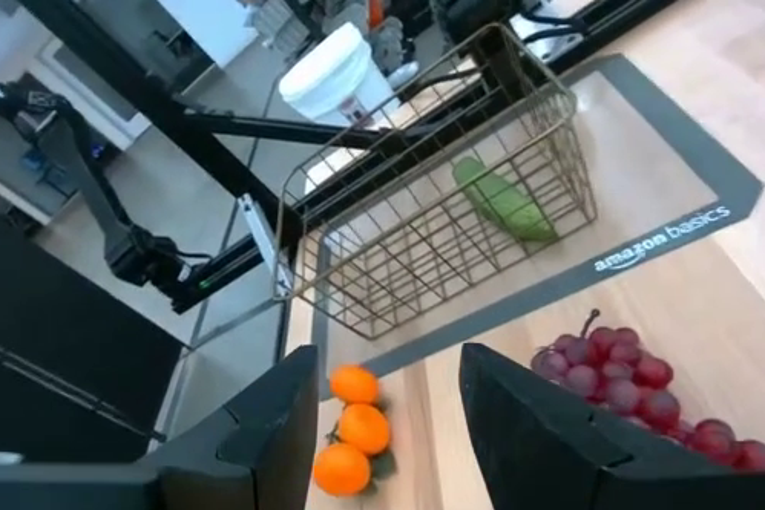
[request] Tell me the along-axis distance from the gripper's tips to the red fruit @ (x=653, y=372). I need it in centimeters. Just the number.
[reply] 14.9
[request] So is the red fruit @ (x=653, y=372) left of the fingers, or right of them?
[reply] right
